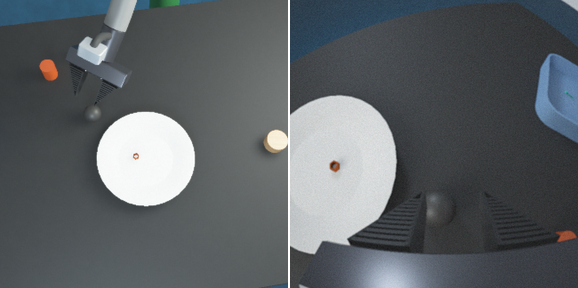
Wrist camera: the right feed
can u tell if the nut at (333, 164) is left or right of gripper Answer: left
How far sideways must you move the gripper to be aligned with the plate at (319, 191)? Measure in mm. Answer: left by 165
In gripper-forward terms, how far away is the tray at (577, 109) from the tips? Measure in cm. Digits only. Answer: 20.4
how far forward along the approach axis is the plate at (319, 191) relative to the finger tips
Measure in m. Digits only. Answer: 0.045
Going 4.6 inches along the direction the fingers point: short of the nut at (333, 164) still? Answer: no
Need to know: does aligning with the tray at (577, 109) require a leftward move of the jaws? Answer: no
